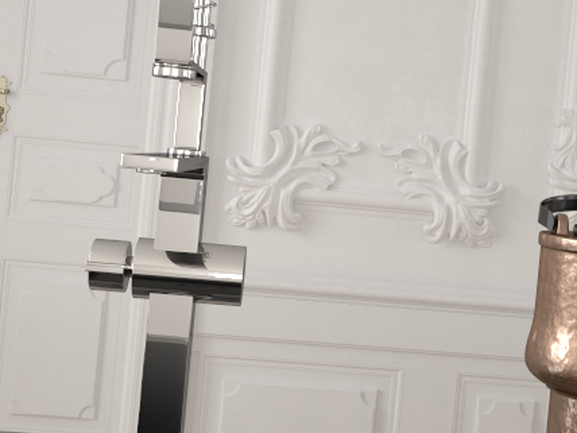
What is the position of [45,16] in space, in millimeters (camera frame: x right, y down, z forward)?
(-781, -649, 3966)

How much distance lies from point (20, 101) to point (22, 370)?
0.87 meters

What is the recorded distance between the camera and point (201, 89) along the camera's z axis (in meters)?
1.03

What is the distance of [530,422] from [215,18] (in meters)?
1.47

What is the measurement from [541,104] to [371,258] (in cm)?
66

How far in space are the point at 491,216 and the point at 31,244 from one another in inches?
60.2

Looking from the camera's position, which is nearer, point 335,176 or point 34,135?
point 335,176

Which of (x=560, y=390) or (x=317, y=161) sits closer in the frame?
(x=560, y=390)

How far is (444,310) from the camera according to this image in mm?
3413

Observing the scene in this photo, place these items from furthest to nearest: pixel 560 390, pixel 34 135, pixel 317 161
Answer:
pixel 34 135 > pixel 317 161 > pixel 560 390

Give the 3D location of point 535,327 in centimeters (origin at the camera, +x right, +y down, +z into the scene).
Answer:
(20, 9, 94)

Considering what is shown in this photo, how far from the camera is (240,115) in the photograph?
3405 mm

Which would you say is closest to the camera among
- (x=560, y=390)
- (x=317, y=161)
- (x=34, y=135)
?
(x=560, y=390)

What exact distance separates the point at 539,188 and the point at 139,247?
2524mm

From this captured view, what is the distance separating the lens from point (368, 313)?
3407 millimetres

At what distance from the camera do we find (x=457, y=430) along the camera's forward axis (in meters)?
3.44

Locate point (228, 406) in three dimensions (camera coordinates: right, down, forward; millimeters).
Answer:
(-164, 535, 3430)

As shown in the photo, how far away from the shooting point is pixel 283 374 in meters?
3.44

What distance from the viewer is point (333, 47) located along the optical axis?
3.39m

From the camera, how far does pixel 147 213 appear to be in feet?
11.2

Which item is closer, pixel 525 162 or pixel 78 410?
pixel 525 162

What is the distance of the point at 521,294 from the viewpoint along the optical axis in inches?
134

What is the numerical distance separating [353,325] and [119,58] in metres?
1.23
